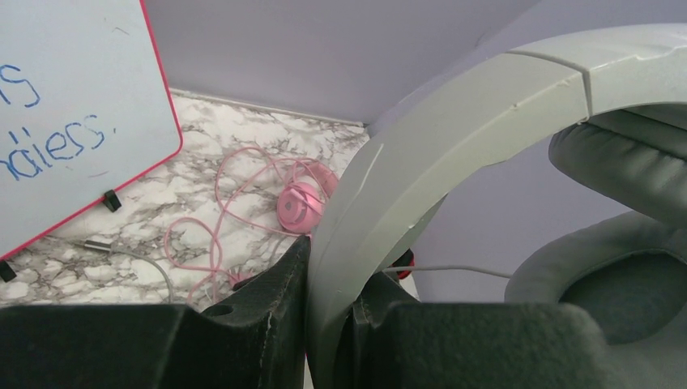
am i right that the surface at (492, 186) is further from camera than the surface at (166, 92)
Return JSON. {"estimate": true}
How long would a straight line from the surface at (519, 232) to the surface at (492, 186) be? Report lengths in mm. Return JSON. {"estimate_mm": 123}
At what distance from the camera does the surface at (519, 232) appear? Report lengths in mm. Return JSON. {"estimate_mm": 808}
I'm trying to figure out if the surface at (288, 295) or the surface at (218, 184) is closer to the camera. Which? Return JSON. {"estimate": "surface at (288, 295)"}
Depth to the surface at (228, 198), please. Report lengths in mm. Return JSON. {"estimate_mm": 697}
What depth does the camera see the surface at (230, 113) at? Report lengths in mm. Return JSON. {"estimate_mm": 777}
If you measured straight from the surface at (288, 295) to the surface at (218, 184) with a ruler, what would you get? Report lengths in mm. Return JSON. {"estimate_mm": 660}
